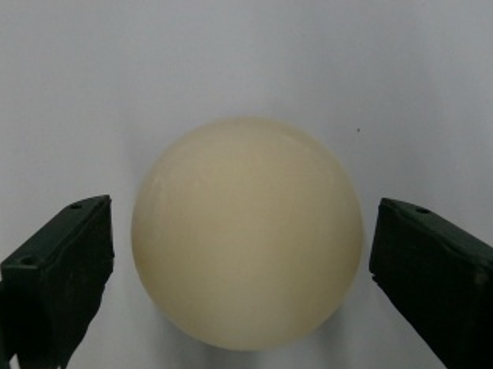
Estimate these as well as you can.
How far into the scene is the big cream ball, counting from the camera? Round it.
0.09 meters
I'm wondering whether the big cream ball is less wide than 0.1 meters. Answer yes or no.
yes
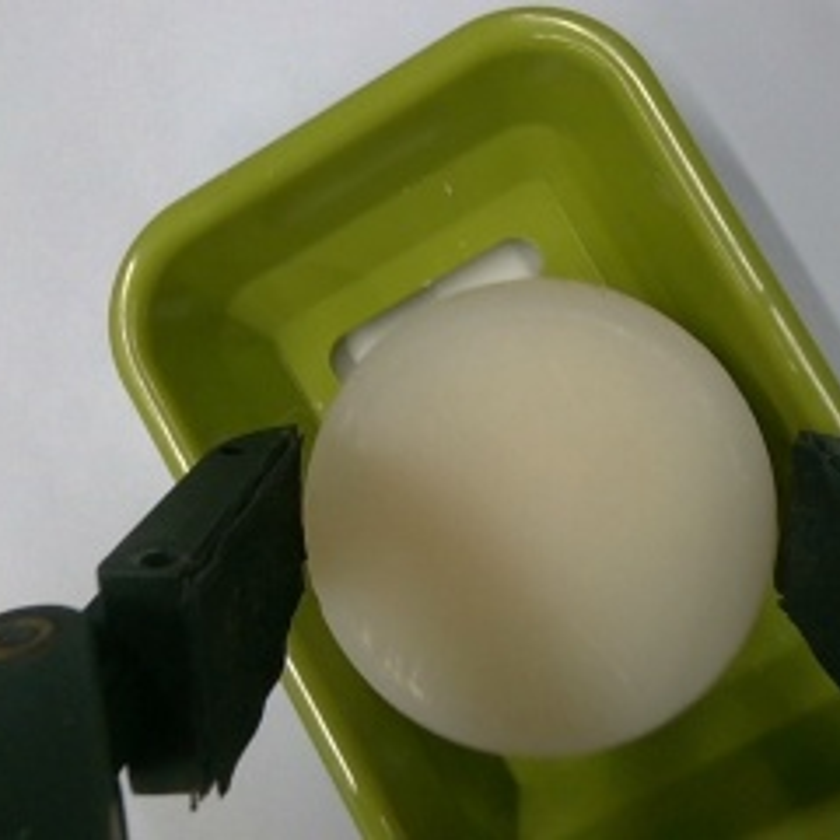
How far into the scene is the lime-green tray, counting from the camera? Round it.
0.13 meters
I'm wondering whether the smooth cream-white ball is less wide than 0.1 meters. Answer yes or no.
yes
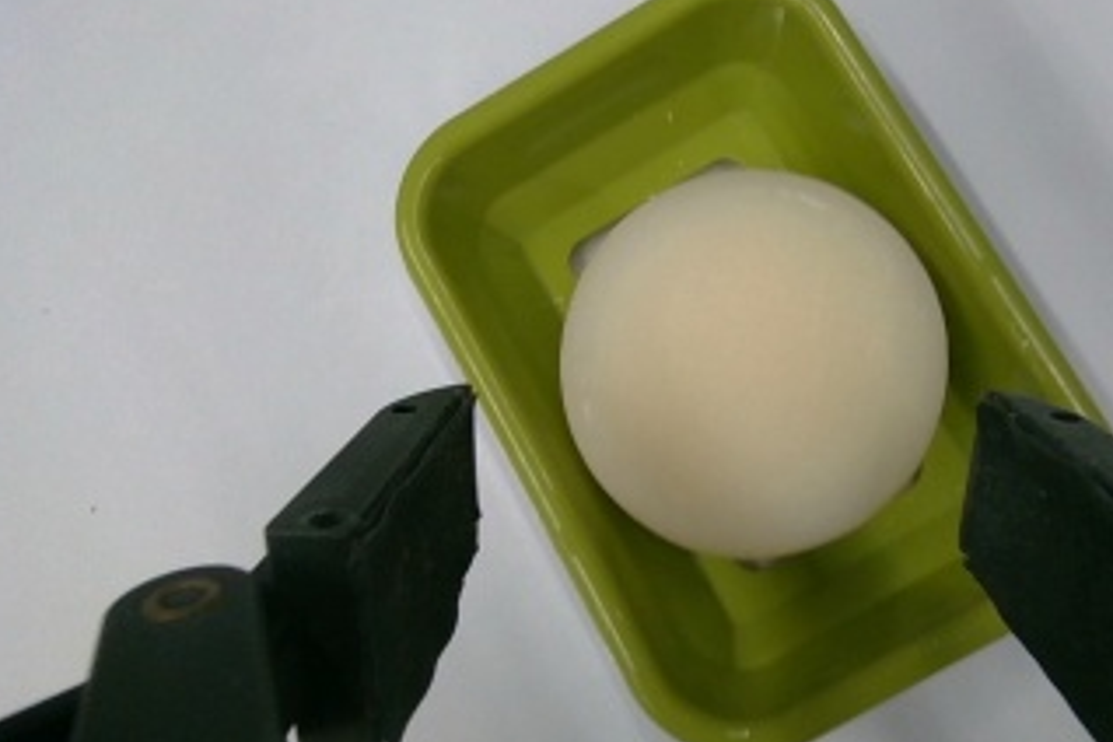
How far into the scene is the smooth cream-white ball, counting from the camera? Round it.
0.12 meters
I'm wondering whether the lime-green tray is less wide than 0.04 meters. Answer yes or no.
no
